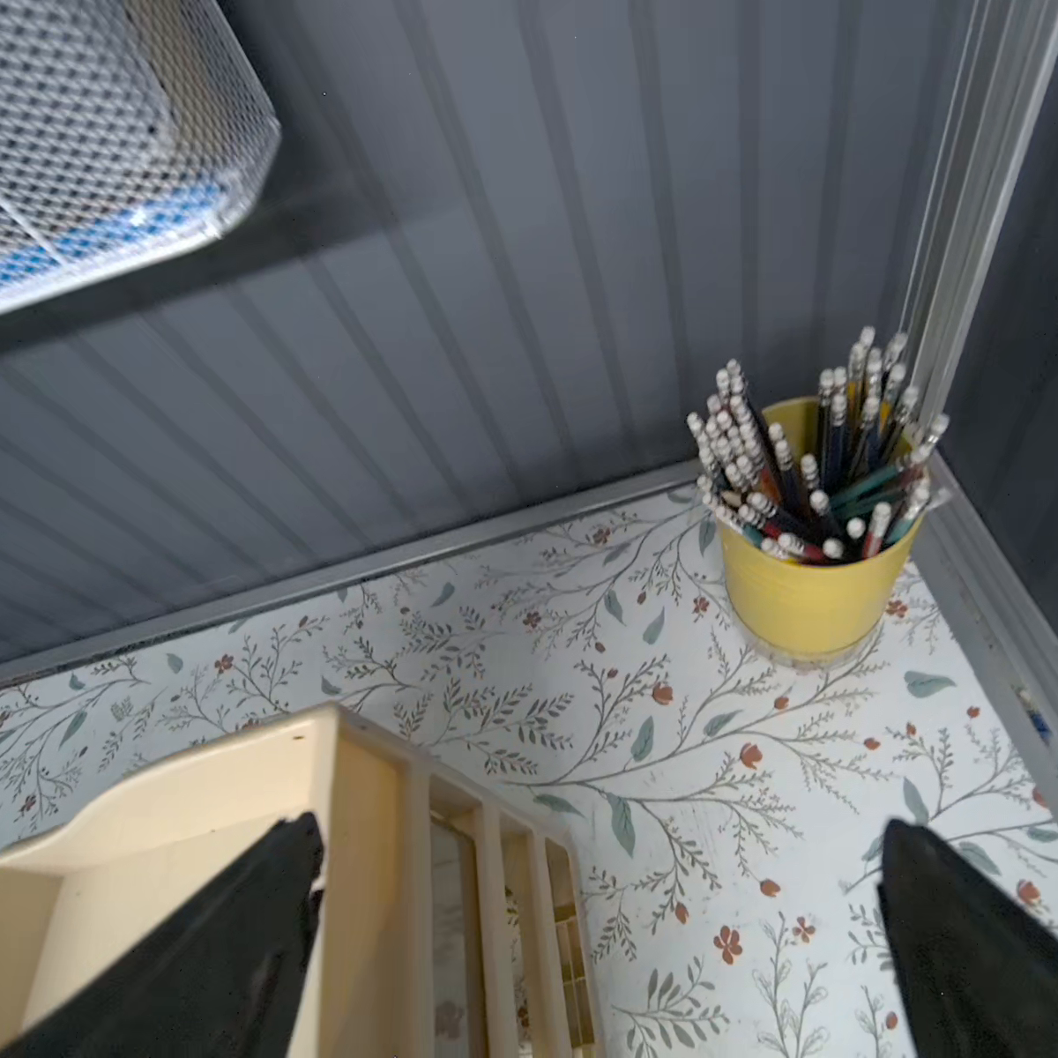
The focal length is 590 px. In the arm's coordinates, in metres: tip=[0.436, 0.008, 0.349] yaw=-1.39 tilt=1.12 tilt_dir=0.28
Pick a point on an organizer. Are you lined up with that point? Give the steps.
Organizer: at (23, 148)
Spot straight below the gripper: (721, 964)
Gap right in the picture ~ -0.203 m
Gap up in the picture ~ 0.206 m
Picture right, in the arm's axes = (cos(yaw), sin(yaw)) = (cos(-1.39), sin(-1.39)) = (0.180, -0.984)
Picture up, in the arm's axes = (-sin(yaw), cos(yaw)) = (0.984, 0.180)
Move = gap right * picture right + gap up * picture up = -0.203 * (0.180, -0.984) + 0.206 * (0.984, 0.180) = (0.166, 0.237) m
New position = tip + move = (0.436, 0.008) + (0.166, 0.237) = (0.602, 0.245) m
Length of the move = sqrt(0.166**2 + 0.237**2) = 0.289 m
Lined up (within 0.02 m)? 0.289 >= 0.02, so no
